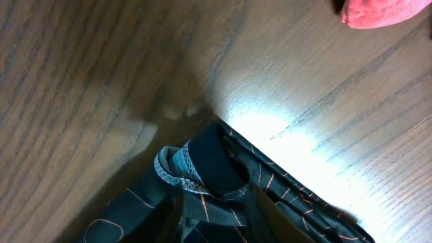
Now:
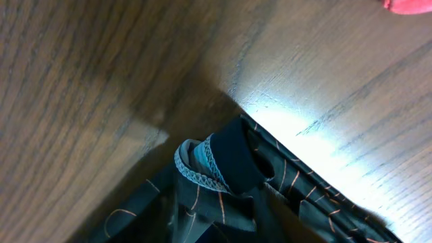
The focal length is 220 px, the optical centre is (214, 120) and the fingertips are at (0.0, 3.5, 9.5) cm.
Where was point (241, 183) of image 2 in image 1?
[220, 186]
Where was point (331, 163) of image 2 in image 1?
[305, 165]
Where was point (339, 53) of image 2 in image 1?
[306, 63]
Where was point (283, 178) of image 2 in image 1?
[258, 181]
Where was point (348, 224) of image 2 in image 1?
[321, 222]
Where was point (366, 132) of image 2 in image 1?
[334, 136]
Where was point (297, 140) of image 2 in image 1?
[273, 143]
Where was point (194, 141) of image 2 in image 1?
[172, 147]
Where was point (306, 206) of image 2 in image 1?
[281, 207]
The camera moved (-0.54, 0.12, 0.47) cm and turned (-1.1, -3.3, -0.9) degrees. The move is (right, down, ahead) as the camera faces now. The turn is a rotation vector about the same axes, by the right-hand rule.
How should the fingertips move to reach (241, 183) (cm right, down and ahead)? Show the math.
In image 1: (220, 186)
Lens distortion: small
With the camera's turn undone = (220, 186) rotated by (1.1, 3.3, 0.9) degrees = (232, 182)
Shift in x = 232 − 241 = -9 px, too small to triangulate
Depth ≈ 9.7 cm
Right of the camera = (x − centre x) × depth / focal length = (241 − 214) × 9.7 / 220 = 1.2 cm
Down from the camera = (y − centre y) × depth / focal length = (183 − 120) × 9.7 / 220 = 2.8 cm
From the fingertips = (right, down, depth) − fingertips = (1.2, 2.8, 9.7) − (0.0, 3.5, 9.5) = (1.2, -0.7, 0.2) cm
Between the fingers? maybe
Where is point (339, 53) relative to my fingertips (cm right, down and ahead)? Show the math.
In image 1: (306, 63)
Lens distortion: small
With the camera's turn undone = (306, 63) rotated by (1.1, 3.3, 0.9) degrees = (323, 58)
Shift in x = 323 − 339 = -16 px
Pixels from centre = 323 − 214 = 109 px
Depth = (focal length × move right − pixels from centre × move ahead) / shift = (220 × (-0.54) − 109 × 0.47) / (-16) = (-118.8 − 51.23) / (-16) = -170.03 / (-16) = 10.6 cm
Right of the camera = (x − centre x) × depth / focal length = (339 − 214) × 10.6 / 220 = 6.0 cm
Down from the camera = (y − centre y) × depth / focal length = (53 − 120) × 10.6 / 220 = -3.2 cm
From the fingertips = (right, down, depth) − fingertips = (6.0, -3.2, 10.6) − (0.0, 3.5, 9.5) = (6.0, -6.7, 1.1) cm
Between the fingers? no
